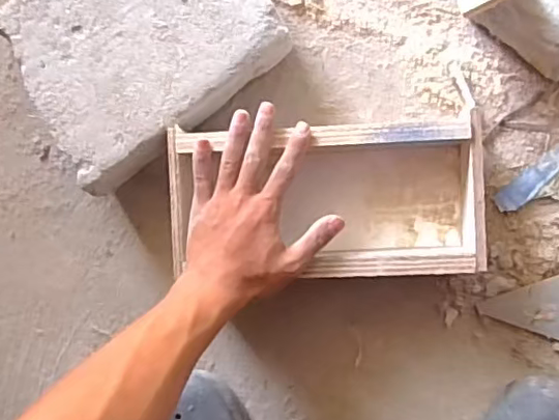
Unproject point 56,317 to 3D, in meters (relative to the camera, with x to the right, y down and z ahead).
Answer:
(-0.243, 0.117, 0.658)

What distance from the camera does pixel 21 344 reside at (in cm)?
66.1

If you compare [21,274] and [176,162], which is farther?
[21,274]

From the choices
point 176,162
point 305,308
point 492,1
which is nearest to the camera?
point 492,1

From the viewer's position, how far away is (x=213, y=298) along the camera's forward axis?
472 mm

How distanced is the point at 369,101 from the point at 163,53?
210 mm

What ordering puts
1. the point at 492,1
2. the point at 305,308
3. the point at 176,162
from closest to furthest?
the point at 492,1, the point at 176,162, the point at 305,308

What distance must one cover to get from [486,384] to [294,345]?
7.62 inches

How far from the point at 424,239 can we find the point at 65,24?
0.408 metres

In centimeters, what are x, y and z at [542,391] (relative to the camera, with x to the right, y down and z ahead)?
(23.8, 16.3, 53.9)

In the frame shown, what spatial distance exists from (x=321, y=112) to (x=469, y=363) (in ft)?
0.959

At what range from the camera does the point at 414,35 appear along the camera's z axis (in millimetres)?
597

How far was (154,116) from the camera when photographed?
0.565 m

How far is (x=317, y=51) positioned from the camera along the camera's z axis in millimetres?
612

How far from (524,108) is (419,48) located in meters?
0.119

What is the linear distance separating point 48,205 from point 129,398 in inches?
14.27

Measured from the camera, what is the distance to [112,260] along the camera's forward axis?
2.126ft

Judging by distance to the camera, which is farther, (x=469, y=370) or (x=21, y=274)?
(x=21, y=274)

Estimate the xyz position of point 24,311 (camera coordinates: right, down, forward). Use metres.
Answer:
(-0.280, 0.111, 0.662)

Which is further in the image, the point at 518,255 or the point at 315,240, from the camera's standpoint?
the point at 518,255

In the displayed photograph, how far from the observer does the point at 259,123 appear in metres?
0.534

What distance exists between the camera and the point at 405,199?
0.587 m

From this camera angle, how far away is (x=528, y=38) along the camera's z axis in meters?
0.535
